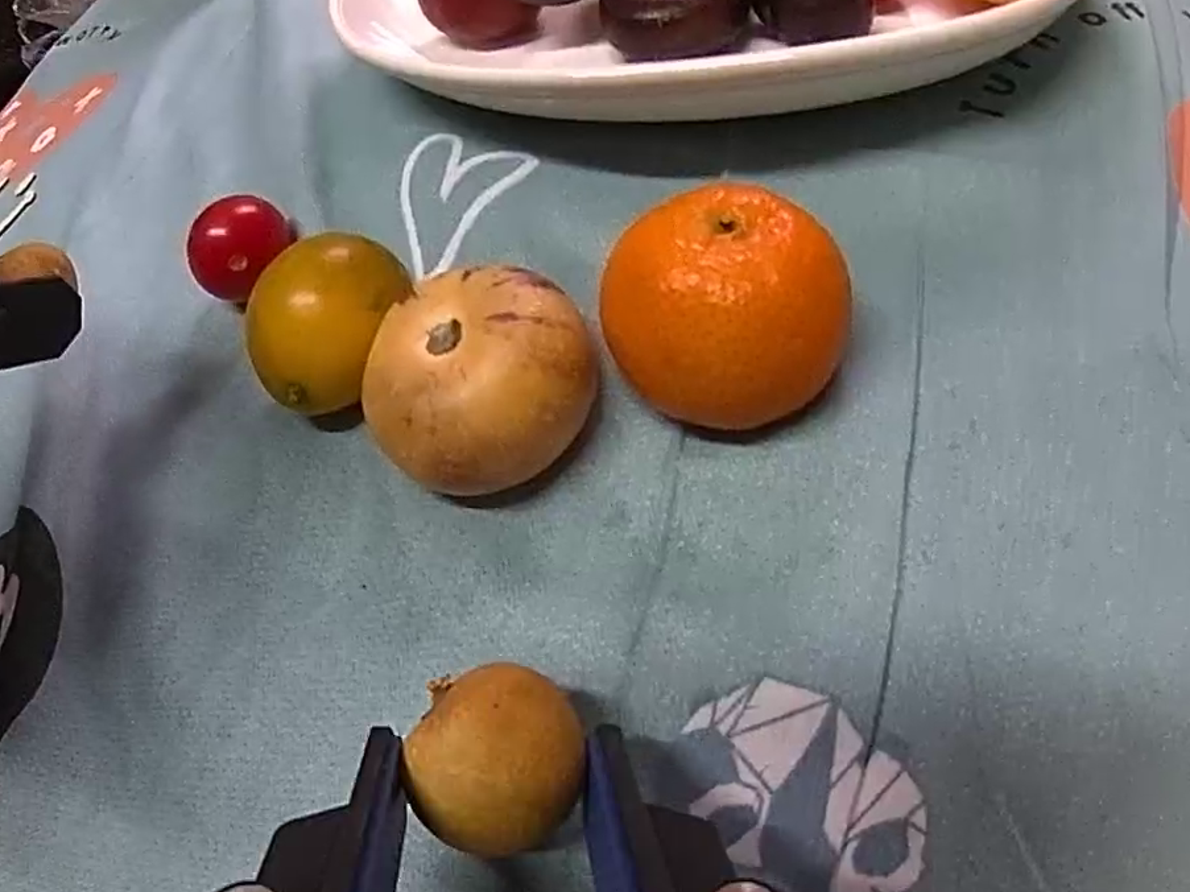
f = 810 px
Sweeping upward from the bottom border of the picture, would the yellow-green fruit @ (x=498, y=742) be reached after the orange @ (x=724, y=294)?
no

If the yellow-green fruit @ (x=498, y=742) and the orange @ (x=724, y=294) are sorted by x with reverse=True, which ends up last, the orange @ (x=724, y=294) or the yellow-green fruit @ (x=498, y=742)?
the yellow-green fruit

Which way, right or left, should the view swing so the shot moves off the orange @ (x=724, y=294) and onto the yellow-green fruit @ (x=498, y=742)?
left

